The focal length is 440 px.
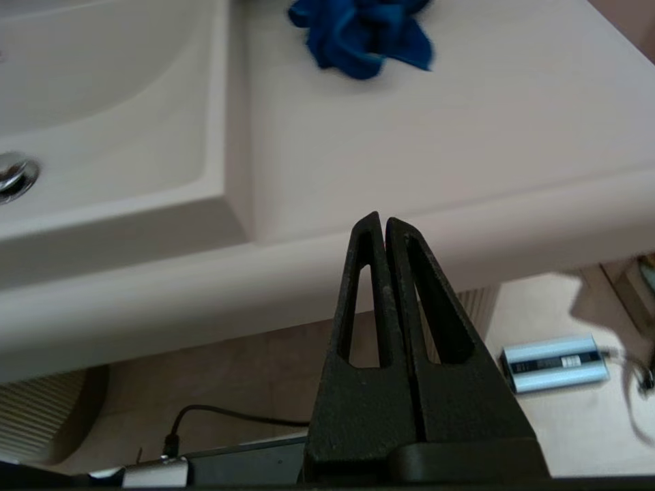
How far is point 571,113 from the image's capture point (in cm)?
35.8

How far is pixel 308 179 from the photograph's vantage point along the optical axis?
1.195 feet

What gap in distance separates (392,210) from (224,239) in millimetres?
127

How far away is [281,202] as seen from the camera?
13.92 inches

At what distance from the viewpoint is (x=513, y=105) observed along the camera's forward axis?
0.376m

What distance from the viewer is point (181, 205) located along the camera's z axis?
294mm

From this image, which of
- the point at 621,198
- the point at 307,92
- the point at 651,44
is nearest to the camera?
the point at 621,198

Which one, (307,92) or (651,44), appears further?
(651,44)

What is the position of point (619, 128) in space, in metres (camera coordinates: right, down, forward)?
(0.237, -0.095, 0.339)

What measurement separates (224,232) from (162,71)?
13.01 inches

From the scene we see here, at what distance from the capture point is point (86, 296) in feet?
1.097

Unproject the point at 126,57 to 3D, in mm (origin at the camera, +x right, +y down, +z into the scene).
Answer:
(-238, -224, 537)

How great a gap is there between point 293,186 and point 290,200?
0.015m

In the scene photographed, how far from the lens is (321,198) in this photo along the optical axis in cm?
35.1

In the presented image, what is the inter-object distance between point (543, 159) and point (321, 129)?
190 mm

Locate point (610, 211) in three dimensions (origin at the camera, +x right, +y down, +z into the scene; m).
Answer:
(0.206, -0.025, 0.305)

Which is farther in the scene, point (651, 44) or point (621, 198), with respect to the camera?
point (651, 44)

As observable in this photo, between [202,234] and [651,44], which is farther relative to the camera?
[651,44]

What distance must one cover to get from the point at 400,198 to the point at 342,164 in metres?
0.063

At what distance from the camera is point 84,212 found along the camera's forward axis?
11.49 inches

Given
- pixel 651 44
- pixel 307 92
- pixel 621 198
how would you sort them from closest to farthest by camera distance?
pixel 621 198
pixel 307 92
pixel 651 44

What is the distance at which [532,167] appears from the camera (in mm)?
332

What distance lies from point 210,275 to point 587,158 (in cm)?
30.1
